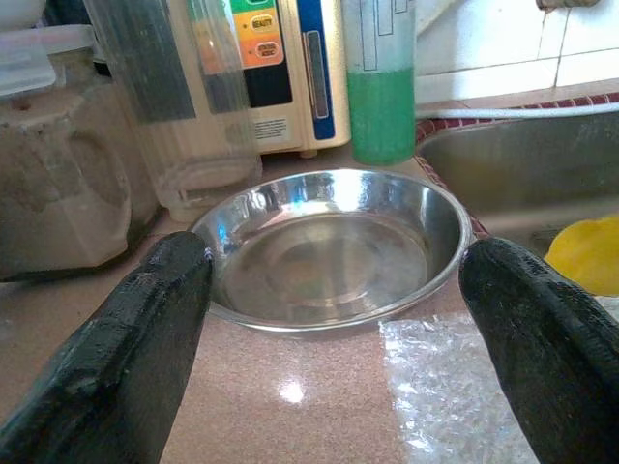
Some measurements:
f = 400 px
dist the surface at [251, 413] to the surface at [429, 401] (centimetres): 7
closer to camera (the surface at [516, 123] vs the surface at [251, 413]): surface at [251, 413]
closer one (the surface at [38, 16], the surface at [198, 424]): surface at [198, 424]
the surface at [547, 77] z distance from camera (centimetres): 50
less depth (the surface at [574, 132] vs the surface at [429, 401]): surface at [429, 401]
